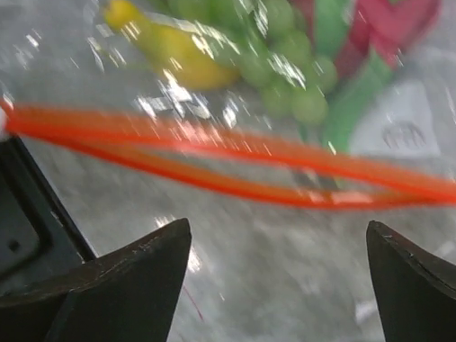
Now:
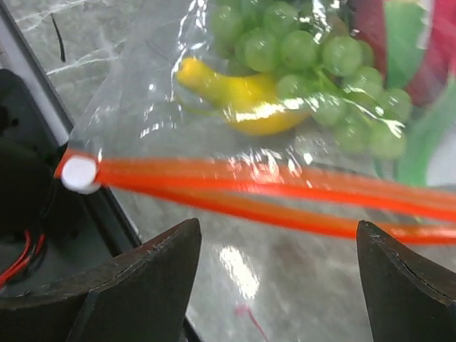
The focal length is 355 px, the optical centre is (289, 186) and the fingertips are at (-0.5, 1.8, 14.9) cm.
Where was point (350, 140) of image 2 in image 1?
[277, 103]
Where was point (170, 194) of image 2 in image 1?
[92, 150]
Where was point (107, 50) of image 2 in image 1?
out of view
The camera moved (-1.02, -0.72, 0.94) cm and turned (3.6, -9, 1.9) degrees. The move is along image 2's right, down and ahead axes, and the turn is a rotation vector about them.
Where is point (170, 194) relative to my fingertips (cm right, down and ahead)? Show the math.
In image 1: (92, 150)
Lens distortion: small
Corrected for the turn = (92, 150) rotated by (-3.6, 9, -1.9) degrees = (160, 179)
Shift in y = 179 − 194 = -15 px
Pixels from centre = 179 − 186 = -7 px
Depth = (focal length × move down − pixels from centre × move ahead) ÷ shift = (355 × (-0.72) − (-7) × 0.94) ÷ (-15) = (-255.6 − (-6.58)) ÷ (-15) = -249.02 ÷ (-15) = 16.6 cm
Right of the camera = (x − centre x) × depth ÷ focal length = (170 − 289) × 16.6 ÷ 355 = -5.6 cm
Down from the camera = (y − centre y) × depth ÷ focal length = (194 − 186) × 16.6 ÷ 355 = 0.4 cm
From the fingertips = (right, down, depth) − fingertips = (-5.6, 0.4, 16.6) − (-0.5, 1.8, 14.9) = (-5.1, -1.4, 1.7) cm
Between the fingers? no
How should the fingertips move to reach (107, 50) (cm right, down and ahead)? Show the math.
In image 1: out of view, so can't triangulate
Depth by eye ≈ 27.4 cm
Right of the camera ≈ -14.2 cm
Down from the camera ≈ -10.6 cm
From the fingertips = (right, down, depth) − fingertips = (-14.2, -10.6, 27.4) − (-0.5, 1.8, 14.9) = (-13.7, -12.4, 12.5) cm
Between the fingers? no
